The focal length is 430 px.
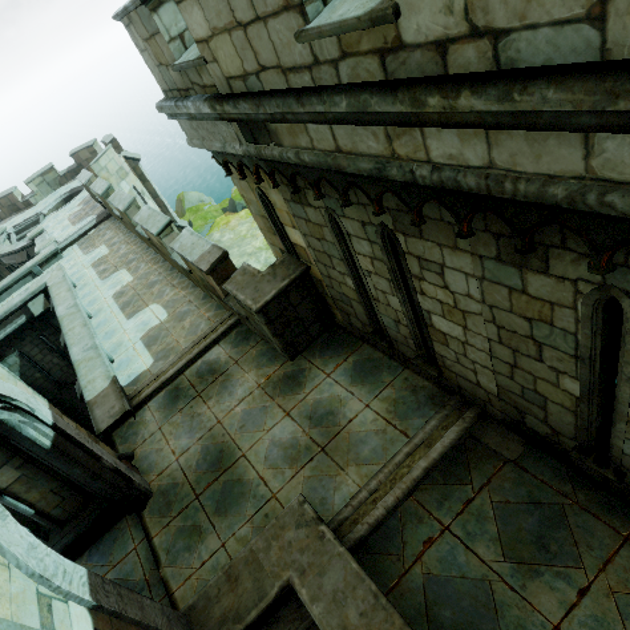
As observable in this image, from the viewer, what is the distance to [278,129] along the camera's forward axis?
461cm

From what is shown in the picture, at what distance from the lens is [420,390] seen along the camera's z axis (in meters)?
6.76

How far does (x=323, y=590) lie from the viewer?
4.70 meters

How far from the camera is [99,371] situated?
9860 mm

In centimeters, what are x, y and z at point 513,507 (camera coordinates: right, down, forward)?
(232, 228, 529)

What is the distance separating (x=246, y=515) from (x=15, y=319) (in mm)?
14542

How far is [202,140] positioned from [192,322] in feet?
17.8

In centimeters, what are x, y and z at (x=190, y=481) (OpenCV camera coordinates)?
(-214, 286, 708)

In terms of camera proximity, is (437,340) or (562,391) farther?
(437,340)

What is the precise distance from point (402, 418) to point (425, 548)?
1784mm

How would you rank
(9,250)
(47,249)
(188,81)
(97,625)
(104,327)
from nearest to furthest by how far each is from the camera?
(97,625) → (188,81) → (104,327) → (47,249) → (9,250)

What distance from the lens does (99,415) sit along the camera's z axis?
28.5 ft

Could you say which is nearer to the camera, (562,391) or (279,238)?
(562,391)

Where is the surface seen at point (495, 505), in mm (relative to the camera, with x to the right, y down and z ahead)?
(2143, 2305, 5367)

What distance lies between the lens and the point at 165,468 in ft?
24.6

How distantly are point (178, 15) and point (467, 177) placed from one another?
4559 millimetres

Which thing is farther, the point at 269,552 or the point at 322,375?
the point at 322,375

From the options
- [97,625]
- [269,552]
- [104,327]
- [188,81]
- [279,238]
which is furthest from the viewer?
[104,327]

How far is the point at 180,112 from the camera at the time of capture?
19.9 ft

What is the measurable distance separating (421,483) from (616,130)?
4821 mm

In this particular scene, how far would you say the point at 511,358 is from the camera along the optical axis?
186 inches

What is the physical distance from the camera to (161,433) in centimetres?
813

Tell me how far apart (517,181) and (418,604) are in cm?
460
